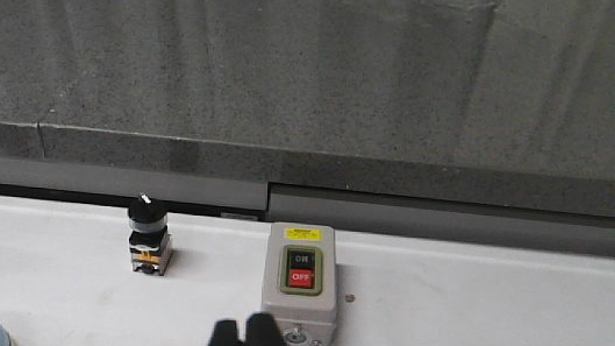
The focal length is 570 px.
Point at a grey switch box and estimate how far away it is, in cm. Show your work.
Position in the image: (298, 290)
Opposite edges: (263, 286), (335, 286)
Apparent size = 335 - 263 = 72 px
Actual size ~ 5.7 cm
Depth = focal length * actual size / apparent size = 570 * 5.7 / 72 = 45.1 cm
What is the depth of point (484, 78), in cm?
65.2
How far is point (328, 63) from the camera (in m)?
0.674
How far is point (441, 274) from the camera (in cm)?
53.9
